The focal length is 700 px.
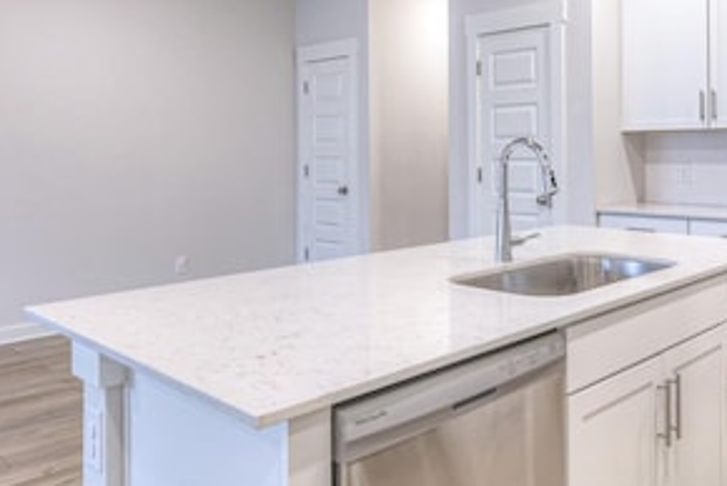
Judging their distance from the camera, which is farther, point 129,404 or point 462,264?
point 462,264

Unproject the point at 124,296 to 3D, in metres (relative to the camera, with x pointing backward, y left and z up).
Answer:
(-1.89, 0.57, -0.12)

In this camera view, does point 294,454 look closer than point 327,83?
Yes

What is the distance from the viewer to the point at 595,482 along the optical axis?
1.66 metres

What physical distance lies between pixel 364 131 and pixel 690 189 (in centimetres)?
255

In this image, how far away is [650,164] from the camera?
423cm

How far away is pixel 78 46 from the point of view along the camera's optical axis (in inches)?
202

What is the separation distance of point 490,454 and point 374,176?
423 centimetres

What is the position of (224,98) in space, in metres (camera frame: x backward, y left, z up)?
(-5.89, 1.10, 1.21)

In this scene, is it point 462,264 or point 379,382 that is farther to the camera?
point 462,264

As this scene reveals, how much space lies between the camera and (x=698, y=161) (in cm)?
400

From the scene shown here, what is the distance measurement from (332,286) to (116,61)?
13.2 feet

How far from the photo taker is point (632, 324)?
5.66ft

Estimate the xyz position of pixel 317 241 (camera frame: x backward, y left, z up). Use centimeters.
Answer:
(-622, 35, 4)

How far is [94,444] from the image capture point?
5.38 feet

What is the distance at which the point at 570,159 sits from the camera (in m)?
3.99

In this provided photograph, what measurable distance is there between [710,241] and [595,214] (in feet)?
4.90

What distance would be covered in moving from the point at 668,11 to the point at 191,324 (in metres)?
3.31

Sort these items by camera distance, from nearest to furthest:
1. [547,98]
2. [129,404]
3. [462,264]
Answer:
[129,404] → [462,264] → [547,98]

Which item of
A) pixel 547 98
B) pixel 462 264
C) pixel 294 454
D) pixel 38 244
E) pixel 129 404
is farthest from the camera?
pixel 38 244

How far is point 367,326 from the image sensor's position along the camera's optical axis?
152 cm

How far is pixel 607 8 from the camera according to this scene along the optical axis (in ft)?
12.6

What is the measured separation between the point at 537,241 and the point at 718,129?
176 centimetres
